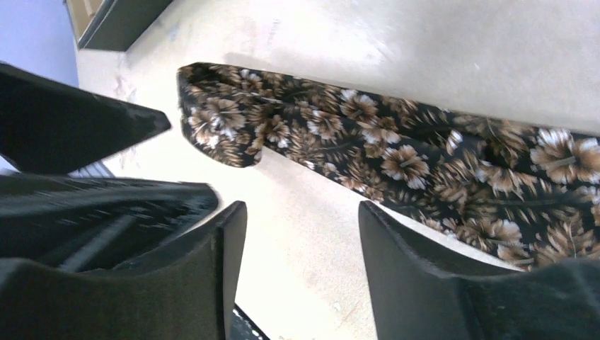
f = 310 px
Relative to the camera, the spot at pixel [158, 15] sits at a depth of 12.1 in.
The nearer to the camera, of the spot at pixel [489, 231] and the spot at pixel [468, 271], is the spot at pixel [468, 271].
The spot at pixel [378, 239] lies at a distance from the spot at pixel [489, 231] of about 2.4 in.
